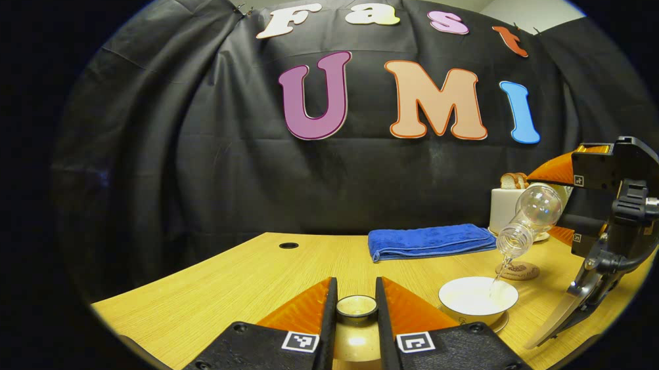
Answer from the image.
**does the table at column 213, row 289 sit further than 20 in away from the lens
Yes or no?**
no

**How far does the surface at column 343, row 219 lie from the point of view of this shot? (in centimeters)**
65.4 cm

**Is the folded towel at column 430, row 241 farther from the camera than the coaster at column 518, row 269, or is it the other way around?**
the folded towel

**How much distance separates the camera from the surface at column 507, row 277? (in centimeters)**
21.7 cm

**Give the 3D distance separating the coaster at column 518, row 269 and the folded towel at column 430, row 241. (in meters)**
0.251 m

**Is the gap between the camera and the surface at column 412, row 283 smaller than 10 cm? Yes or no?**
no

